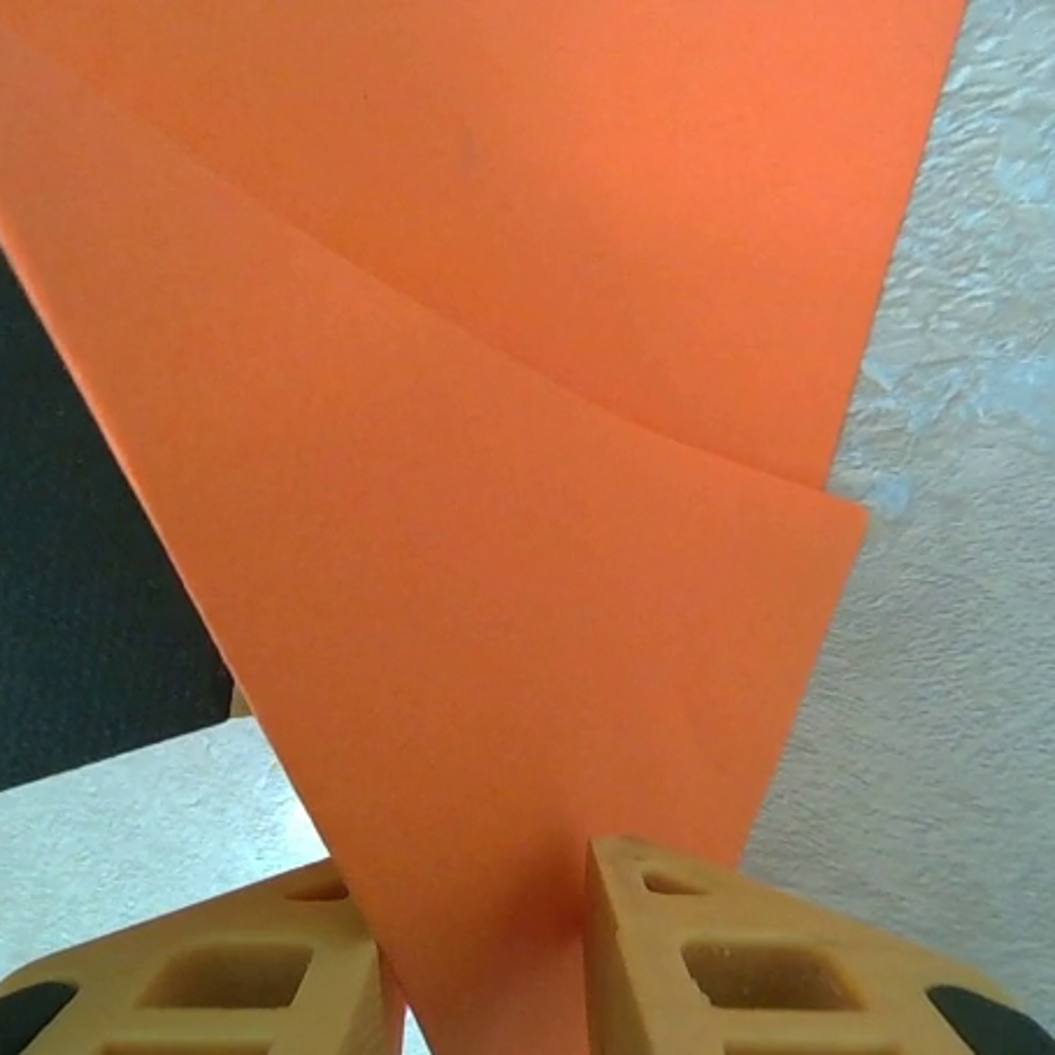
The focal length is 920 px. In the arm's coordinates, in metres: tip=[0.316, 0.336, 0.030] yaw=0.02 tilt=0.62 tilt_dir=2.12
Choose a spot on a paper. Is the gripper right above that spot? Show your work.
Paper: pixel (517, 626)
Going straight down, the gripper lands at: (500, 882)
Offset right in the image ≈ 0.007 m
Offset up in the image ≈ 0.027 m
Image right, in the arm's axes = (cos(yaw), sin(yaw)) = (cos(0.02), sin(0.02)) = (1.000, 0.020)
Image up, in the arm's axes = (-sin(yaw), cos(yaw)) = (-0.020, 1.000)
Move = offset right × image right + offset up × image up = 0.007 × (1.000, 0.020) + 0.027 × (-0.020, 1.000) = (0.006, 0.027) m
New position = tip + move = (0.316, 0.336) + (0.006, 0.027) = (0.322, 0.363) m
Distance to move = √(0.006² + 0.027²) = 0.028 m
Lined up (within 0.02 m)? 0.028 ≥ 0.02, so no
